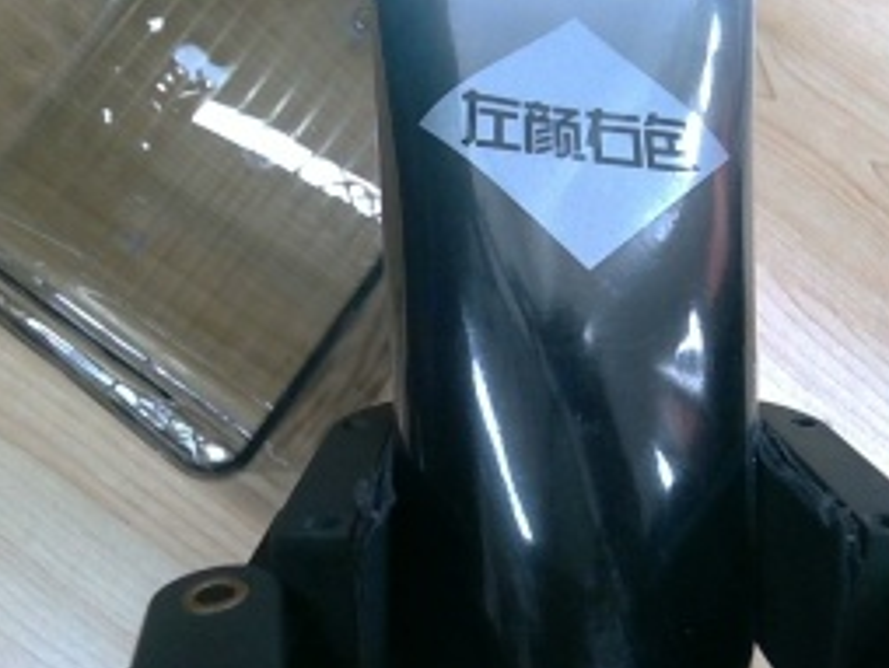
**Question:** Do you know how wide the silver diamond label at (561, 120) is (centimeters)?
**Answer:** 2.2 cm.

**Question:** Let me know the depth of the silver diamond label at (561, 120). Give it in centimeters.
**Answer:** 7.4 cm.

